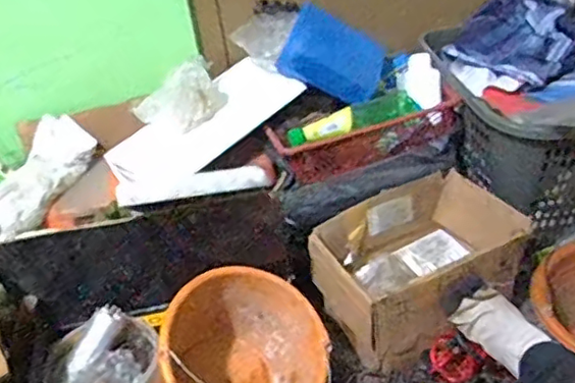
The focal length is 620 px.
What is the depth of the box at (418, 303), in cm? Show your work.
Edge pixels: (349, 342), (528, 216)
Physical size ≈ 37.2 cm
Size in pixels = sqrt((528 - 349)^2 + (342 - 216)^2) = 219 px
Depth = focal length * physical size / size in pixels = 620 * 37.2 / 219 = 105.3 cm
